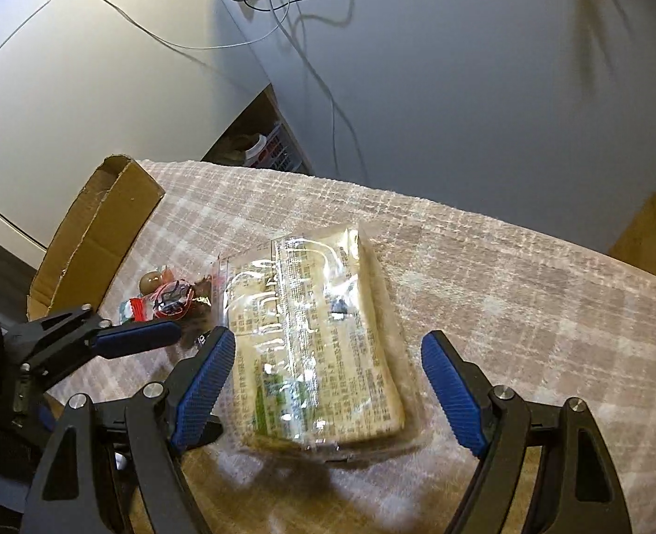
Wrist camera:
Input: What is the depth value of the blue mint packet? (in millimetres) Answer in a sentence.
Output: I don't see any blue mint packet in this image.
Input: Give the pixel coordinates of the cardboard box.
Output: (90, 241)
